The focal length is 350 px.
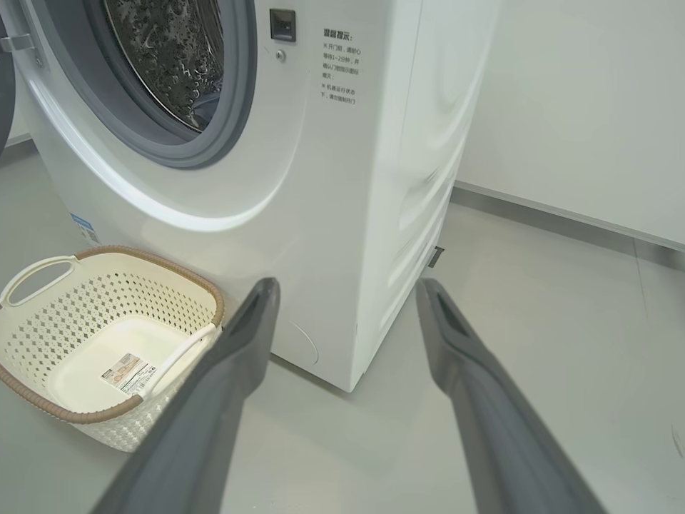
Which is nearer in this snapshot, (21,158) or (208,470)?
(208,470)

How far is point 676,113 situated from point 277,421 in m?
0.943

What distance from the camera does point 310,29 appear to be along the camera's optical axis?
0.264 metres

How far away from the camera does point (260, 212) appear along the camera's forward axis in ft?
1.251

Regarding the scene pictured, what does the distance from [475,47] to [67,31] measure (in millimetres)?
527

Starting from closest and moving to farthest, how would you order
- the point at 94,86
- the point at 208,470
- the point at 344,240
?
the point at 208,470
the point at 344,240
the point at 94,86

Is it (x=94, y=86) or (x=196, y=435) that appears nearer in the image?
(x=196, y=435)

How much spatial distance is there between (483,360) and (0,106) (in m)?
0.642

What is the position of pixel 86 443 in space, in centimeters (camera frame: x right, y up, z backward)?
(-35.9, -26.1, -44.8)

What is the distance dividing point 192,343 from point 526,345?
58.0cm

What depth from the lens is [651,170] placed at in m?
0.756

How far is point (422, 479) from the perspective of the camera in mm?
448

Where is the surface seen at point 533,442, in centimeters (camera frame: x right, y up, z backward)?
(3.7, -3.6, -6.4)

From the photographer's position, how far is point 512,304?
2.394 ft

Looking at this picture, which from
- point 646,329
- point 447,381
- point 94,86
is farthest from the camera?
point 646,329

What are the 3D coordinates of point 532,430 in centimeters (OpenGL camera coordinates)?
(3.8, -3.4, -6.6)

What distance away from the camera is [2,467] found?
0.410 m

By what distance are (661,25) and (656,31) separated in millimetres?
12

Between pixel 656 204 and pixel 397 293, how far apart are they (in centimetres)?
66.7

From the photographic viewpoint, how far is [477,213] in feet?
3.357

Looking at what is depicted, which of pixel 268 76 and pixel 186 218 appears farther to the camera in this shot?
pixel 186 218

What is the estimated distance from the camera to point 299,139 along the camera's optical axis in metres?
0.310

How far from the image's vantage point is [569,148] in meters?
0.800
